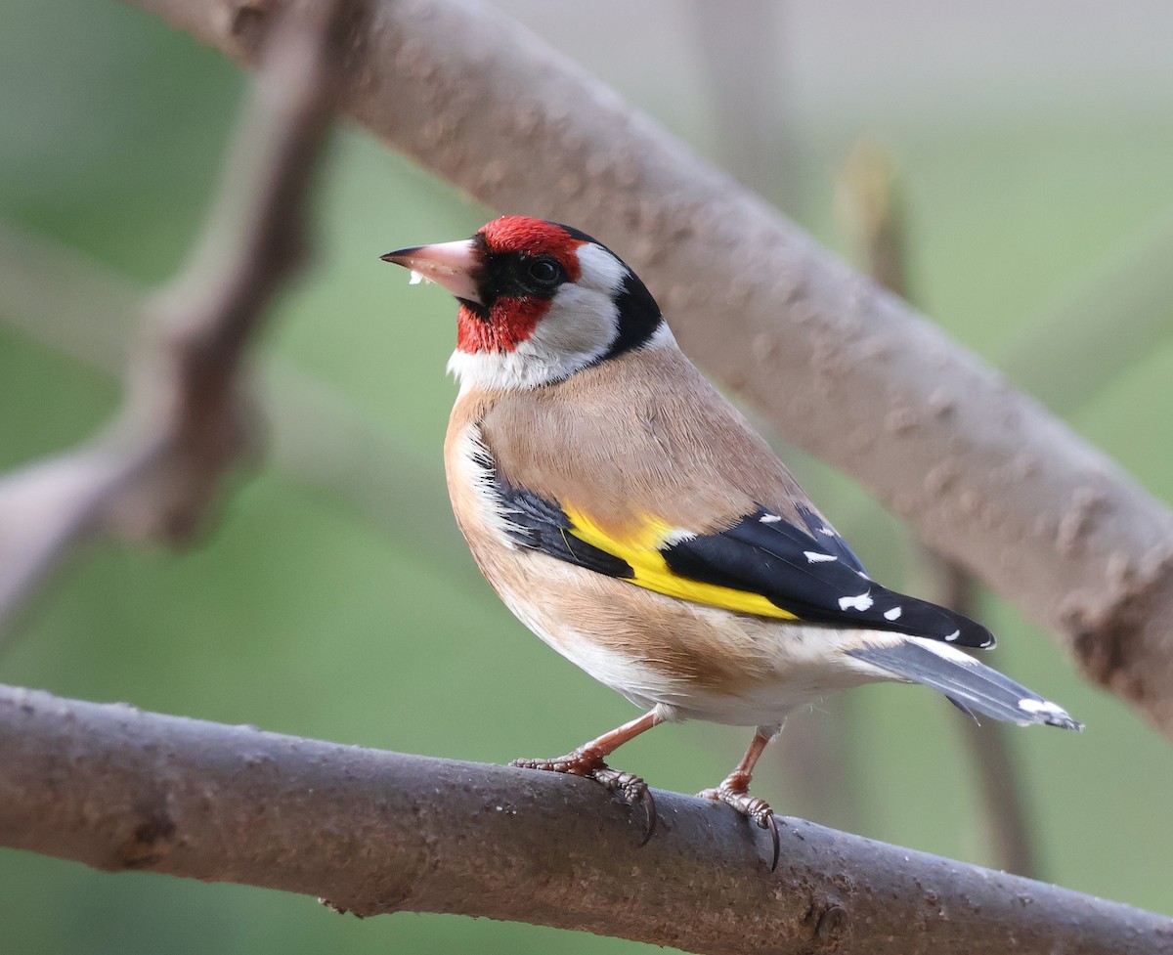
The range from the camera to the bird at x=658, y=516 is 30.0 cm.
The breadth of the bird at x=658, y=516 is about 5.8 cm.
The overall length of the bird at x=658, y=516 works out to 11.6 cm.
